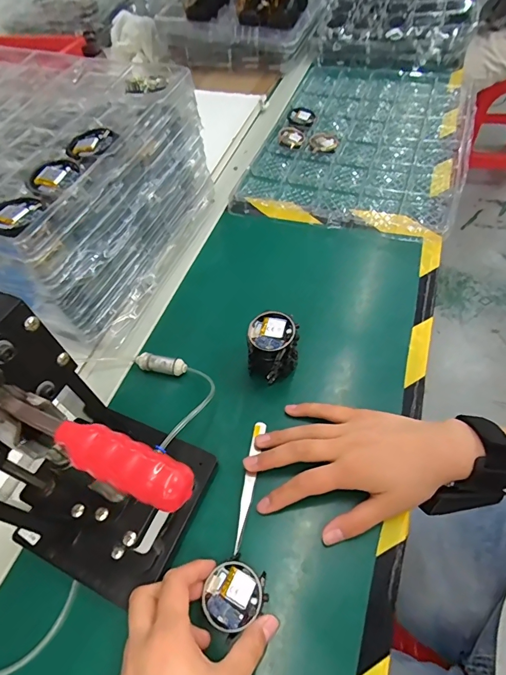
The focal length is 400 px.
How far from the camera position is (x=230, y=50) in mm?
836

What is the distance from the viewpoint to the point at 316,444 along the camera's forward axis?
34.2cm

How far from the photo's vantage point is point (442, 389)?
1224mm

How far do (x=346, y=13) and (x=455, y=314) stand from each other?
37.24 inches

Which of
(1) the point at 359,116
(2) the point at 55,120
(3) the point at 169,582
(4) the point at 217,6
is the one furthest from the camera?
(4) the point at 217,6

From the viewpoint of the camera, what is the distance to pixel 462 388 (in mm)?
1216

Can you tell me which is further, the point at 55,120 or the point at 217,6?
the point at 217,6

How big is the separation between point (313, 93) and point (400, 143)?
231 mm

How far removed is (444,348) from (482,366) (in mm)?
121

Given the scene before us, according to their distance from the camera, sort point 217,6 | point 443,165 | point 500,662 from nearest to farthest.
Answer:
point 500,662
point 443,165
point 217,6

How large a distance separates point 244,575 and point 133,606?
84mm

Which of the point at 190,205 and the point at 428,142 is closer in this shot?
the point at 190,205

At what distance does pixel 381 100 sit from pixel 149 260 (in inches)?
22.40

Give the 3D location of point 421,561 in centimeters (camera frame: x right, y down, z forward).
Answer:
(20.1, 26.6, 47.5)

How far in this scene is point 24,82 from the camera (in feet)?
1.62

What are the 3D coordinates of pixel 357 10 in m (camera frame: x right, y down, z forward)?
(0.236, -0.737, 0.900)

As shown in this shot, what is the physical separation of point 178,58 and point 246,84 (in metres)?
0.16

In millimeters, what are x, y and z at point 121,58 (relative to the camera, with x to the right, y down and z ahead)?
(-295, -626, 896)

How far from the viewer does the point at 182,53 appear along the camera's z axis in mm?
870

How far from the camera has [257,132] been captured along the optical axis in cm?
70.3

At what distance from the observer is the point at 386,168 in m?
0.62

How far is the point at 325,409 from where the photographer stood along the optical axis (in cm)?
37.9

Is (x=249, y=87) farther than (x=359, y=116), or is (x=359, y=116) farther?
(x=249, y=87)
